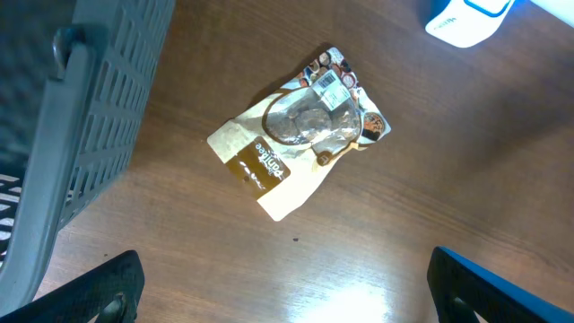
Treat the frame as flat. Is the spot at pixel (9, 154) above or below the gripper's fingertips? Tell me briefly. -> In the frame, the spot at pixel (9, 154) is above the gripper's fingertips.
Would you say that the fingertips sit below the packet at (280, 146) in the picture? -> Yes.
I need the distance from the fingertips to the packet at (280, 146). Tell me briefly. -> Around 32 cm to the packet at (280, 146).
